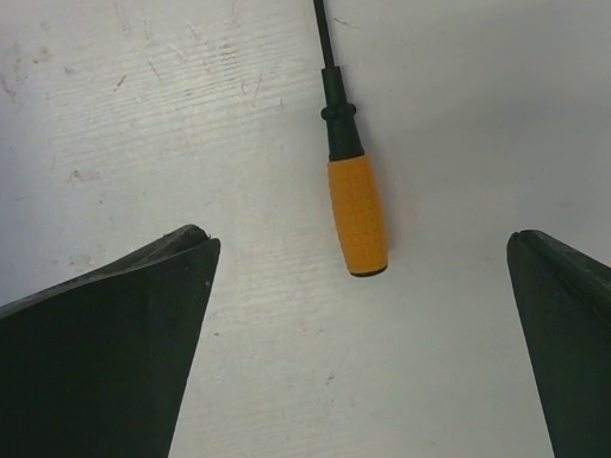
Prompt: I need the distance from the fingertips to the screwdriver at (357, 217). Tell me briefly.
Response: Distance from the fingertips to the screwdriver: 8.5 centimeters.

